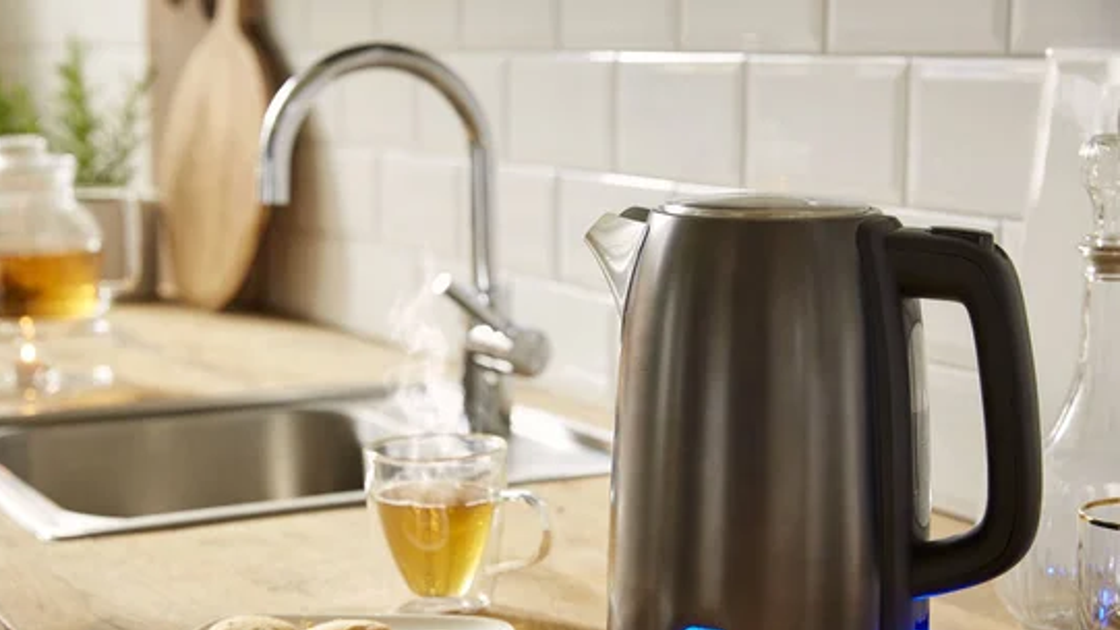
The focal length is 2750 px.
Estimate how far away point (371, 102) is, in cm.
254.6
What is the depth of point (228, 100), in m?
2.701
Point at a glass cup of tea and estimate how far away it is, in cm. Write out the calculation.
Pixel: (448, 517)
Edge pixels: (415, 436), (483, 608)
Size in the image = sqrt((483 - 415)^2 + (608 - 436)^2) = 185 px
Actual size: about 10.2 cm
Depth = focal length * actual size / size in the image = 2750 * 10.2 / 185 = 151.6 cm
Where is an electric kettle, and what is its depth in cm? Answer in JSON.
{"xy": [793, 452], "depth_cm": 126.6}
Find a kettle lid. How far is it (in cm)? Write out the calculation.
Pixel: (764, 208)
Edge pixels: (661, 208), (874, 210)
Size in the image = sqrt((874 - 661)^2 + (210 - 208)^2) = 213 px
Actual size: about 10.0 cm
Depth = focal length * actual size / size in the image = 2750 * 10.0 / 213 = 129.1 cm
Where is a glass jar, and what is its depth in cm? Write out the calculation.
Pixel: (23, 274)
Edge pixels: (11, 135), (32, 396)
Size in the image = sqrt((32 - 11)^2 + (396 - 135)^2) = 262 px
Actual size: about 22.5 cm
Depth = focal length * actual size / size in the image = 2750 * 22.5 / 262 = 236.2 cm
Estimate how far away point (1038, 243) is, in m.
1.524
